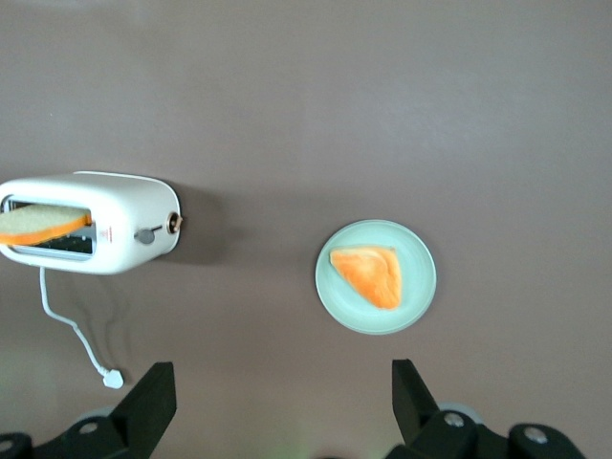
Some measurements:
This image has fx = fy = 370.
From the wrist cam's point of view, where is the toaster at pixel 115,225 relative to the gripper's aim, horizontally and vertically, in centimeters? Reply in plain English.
In its own frame, the gripper should go toward the toaster at pixel 115,225 by 26.3 centimeters left and 1.5 centimeters up.
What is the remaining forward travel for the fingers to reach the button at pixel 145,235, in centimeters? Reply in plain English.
The approach-axis offset between the TCP and the button at pixel 145,235 is 37.0 centimeters.
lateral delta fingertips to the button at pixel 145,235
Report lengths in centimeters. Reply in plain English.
Laterally, the button at pixel 145,235 lies away from the gripper tips by 22.6 centimeters left.
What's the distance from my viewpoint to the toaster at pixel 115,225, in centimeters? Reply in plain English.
Along the camera's viewing axis, the toaster at pixel 115,225 is 50.8 centimeters out.
